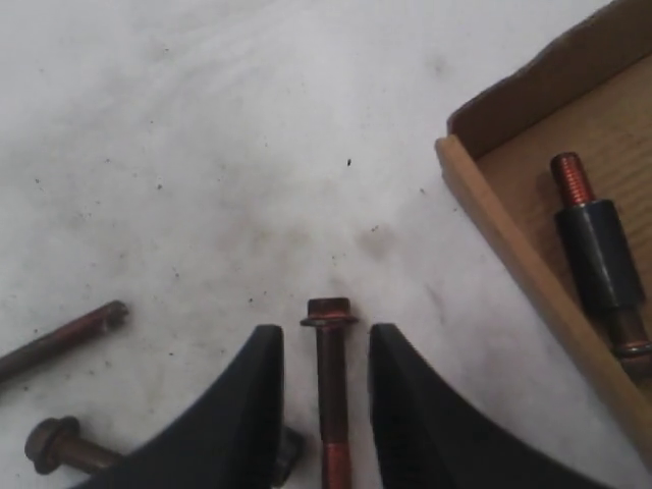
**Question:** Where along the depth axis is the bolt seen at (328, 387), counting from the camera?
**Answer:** 6.5 in

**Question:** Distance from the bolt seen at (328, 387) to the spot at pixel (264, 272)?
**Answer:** 1.9 in

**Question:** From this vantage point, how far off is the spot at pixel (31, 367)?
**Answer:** 7.5 in

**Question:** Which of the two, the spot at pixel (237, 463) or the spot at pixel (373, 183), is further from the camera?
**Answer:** The spot at pixel (373, 183)

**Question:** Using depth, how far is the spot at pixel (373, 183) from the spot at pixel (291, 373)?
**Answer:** 3.0 in

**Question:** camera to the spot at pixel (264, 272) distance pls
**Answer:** 7.5 in

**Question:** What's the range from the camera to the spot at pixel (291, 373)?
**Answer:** 7.0 in

